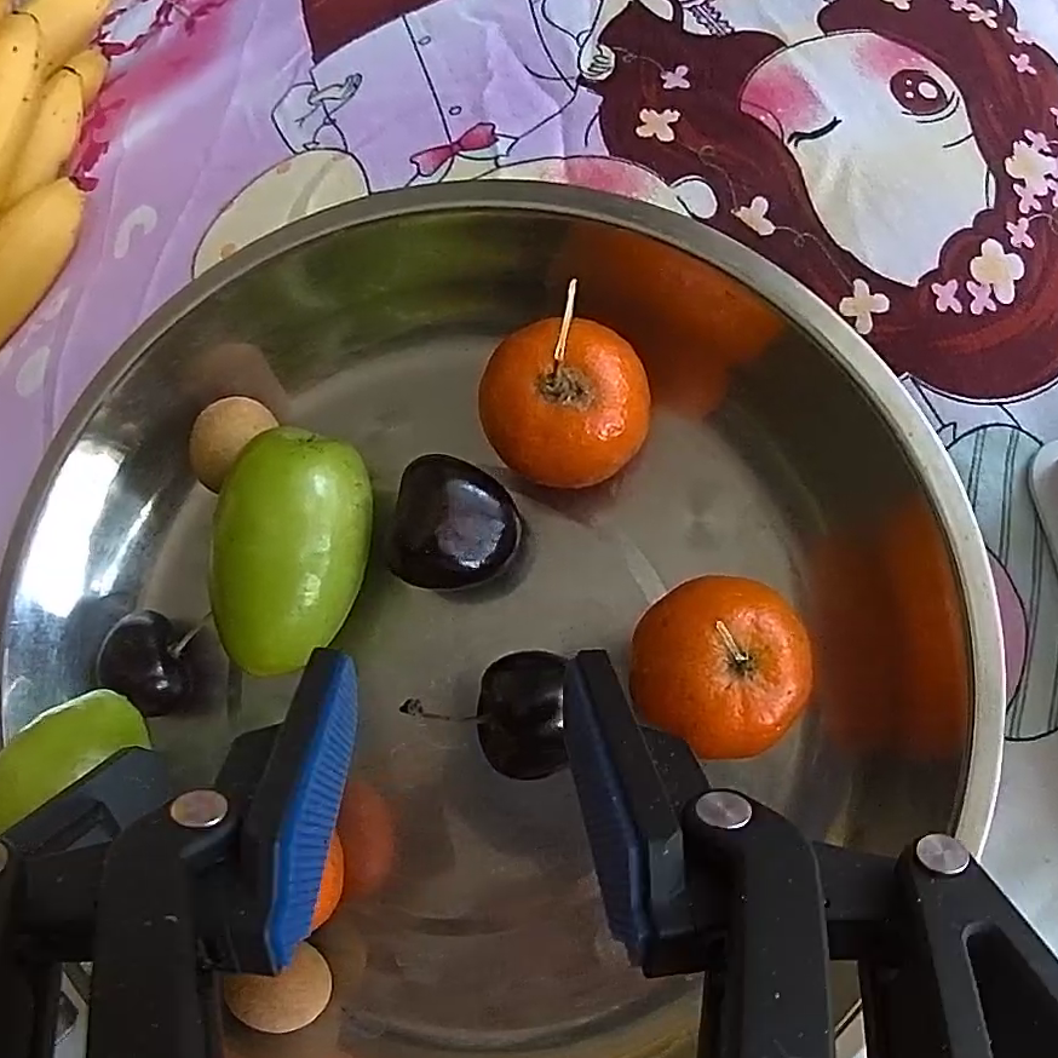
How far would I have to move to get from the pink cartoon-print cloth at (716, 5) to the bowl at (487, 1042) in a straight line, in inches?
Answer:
12 inches.
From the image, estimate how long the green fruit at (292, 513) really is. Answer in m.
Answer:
0.06 metres.
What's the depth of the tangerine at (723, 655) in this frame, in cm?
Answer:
13 centimetres.
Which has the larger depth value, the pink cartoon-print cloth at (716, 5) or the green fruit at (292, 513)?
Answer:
The pink cartoon-print cloth.
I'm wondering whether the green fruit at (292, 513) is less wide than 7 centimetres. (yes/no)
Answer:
Yes.
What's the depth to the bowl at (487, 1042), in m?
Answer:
0.14 metres.
